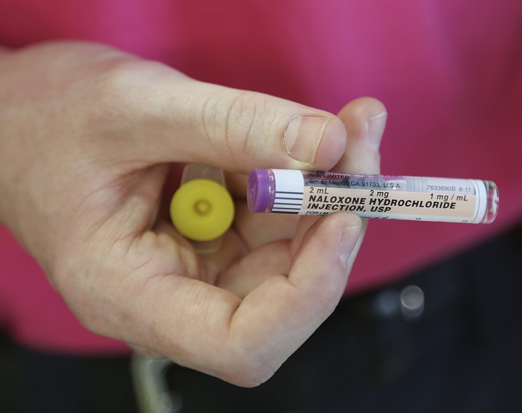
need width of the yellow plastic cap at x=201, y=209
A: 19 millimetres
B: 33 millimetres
A
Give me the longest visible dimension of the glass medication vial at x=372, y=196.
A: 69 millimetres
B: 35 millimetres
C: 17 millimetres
A
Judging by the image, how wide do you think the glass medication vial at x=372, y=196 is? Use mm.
11 millimetres
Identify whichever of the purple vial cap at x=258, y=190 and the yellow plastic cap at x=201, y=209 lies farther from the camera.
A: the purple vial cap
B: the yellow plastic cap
B
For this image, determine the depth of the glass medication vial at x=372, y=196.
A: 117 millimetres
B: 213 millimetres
B
